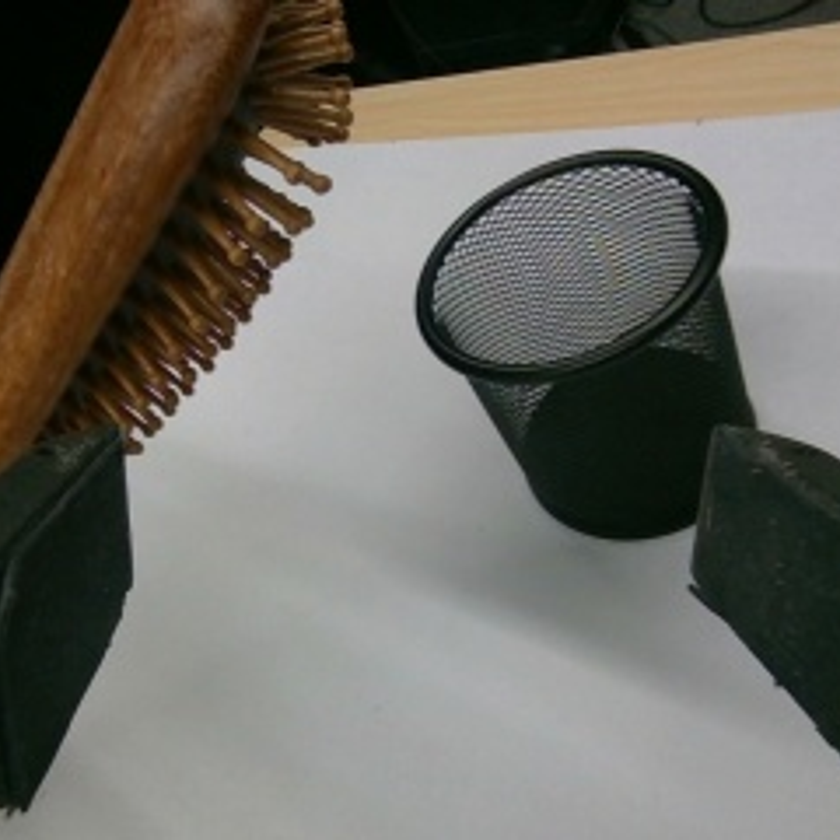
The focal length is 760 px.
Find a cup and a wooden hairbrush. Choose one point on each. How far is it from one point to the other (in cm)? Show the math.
Cup: pixel (572, 302), depth ≈ 28.4 cm
Wooden hairbrush: pixel (152, 239), depth ≈ 15.3 cm
Difference across the image ≈ 12.4 cm
Depth difference = 28.4 - 15.3 = 13.1 cm
Distance = √(difference across the image² + depth difference²) = √(12.4² + 13.1²) = 18.0 cm
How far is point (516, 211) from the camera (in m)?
0.26
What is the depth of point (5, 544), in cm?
6.9
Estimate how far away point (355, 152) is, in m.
0.52
